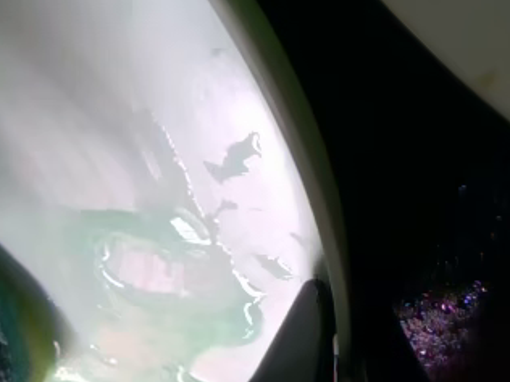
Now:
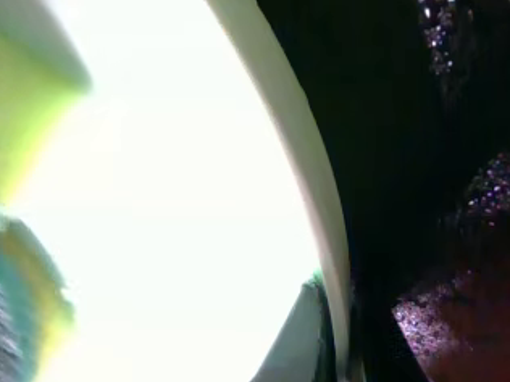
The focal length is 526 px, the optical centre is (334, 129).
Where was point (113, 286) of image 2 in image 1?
[109, 348]
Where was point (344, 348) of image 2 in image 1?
on the gripper
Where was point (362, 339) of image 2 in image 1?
on the gripper
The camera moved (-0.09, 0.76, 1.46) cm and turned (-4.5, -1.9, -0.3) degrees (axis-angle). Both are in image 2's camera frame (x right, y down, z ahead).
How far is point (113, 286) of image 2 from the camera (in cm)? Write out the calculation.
Match in image 1: (109, 348)
Lens distortion: small
Without the rotation = (109, 348) rotated by (4.5, 1.9, 0.3) degrees = (134, 297)
Shift in x = 134 - 113 = 21 px
Pixels from centre = 134 - 334 = -200 px
Depth = (focal length * move right - pixels from centre * move ahead) / shift = (526 * (-0.09) - (-200) * 1.46) / 21 = (-47.34 - (-292)) / 21 = 244.66 / 21 = 11.7 cm
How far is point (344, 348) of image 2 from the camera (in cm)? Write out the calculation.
Match in image 1: it moves with the camera, so can't triangulate
Depth by eye ≈ 8.3 cm
